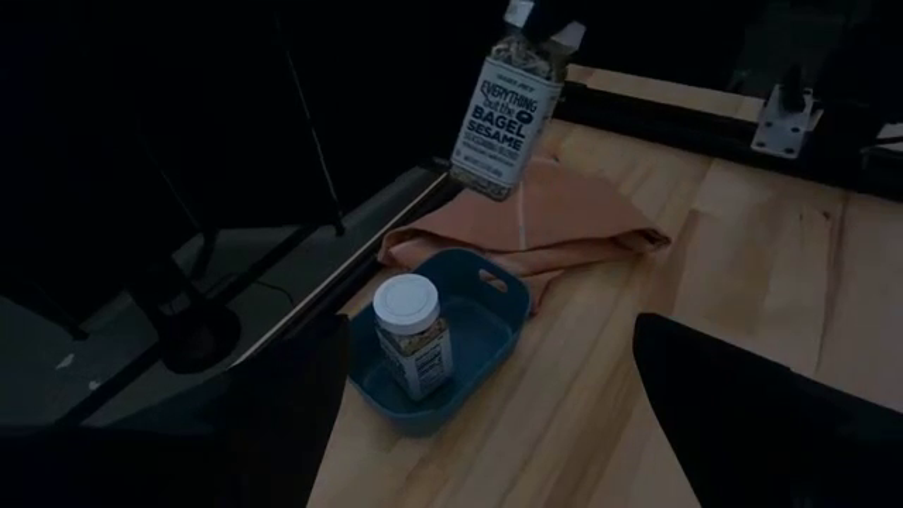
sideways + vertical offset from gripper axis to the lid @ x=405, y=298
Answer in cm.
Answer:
4.4 left, then 7.7 down
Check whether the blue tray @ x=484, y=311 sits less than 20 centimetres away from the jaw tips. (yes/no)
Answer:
no
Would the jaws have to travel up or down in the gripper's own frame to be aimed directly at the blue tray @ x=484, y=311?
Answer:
down
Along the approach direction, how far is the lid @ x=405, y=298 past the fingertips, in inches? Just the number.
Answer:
7.4
